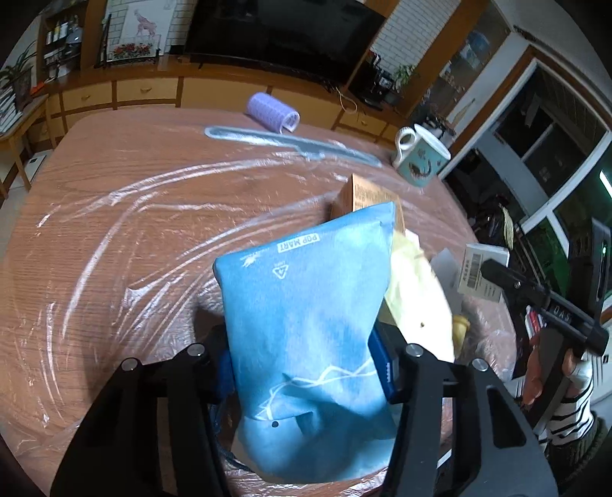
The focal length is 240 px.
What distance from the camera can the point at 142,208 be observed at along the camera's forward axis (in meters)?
0.161

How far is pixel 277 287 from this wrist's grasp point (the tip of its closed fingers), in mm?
58

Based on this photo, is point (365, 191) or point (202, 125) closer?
point (365, 191)

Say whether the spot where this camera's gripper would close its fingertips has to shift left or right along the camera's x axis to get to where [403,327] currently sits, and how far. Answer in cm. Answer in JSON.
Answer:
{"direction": "right", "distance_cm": 5.4}

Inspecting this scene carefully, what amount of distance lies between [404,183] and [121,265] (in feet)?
1.295

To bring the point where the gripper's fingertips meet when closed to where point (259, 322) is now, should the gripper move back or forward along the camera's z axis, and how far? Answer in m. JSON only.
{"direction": "back", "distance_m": 0.054}

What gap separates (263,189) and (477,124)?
2742mm

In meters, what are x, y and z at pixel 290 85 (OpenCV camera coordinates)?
(-0.089, -1.084, 1.278)

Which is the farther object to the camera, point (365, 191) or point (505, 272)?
point (365, 191)

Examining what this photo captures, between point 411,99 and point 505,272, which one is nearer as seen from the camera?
point 505,272

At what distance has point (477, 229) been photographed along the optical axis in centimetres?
140.8

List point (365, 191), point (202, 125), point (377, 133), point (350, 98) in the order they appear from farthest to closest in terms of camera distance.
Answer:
point (377, 133) > point (350, 98) > point (202, 125) > point (365, 191)

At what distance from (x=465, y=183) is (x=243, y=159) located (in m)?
3.339

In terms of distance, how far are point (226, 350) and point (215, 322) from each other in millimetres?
71

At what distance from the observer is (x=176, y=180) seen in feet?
0.622

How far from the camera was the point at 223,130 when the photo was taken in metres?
0.254

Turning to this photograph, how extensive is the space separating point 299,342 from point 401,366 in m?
0.038

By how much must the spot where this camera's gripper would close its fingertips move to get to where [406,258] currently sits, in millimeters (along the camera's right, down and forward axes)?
(62, -30, 4)

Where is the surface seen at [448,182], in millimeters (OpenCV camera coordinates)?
(1982, -925, 2710)

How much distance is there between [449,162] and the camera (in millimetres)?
2201

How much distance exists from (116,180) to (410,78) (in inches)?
101.90

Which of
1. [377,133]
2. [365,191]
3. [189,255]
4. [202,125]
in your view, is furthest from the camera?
[377,133]

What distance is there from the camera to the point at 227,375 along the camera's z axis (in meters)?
0.072

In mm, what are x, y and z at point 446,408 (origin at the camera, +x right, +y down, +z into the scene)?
(145, 161, 165)

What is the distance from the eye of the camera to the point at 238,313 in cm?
7.8

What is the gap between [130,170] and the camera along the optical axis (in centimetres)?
17.3

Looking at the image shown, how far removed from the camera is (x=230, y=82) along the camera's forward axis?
44.21 inches
